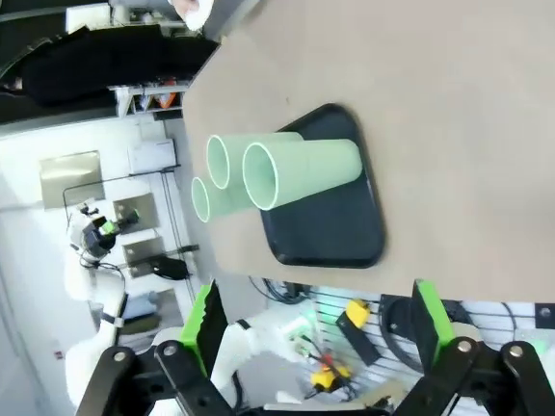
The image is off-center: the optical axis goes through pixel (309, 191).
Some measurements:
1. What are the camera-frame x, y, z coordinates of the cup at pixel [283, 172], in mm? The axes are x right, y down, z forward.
[-33, -28, 413]
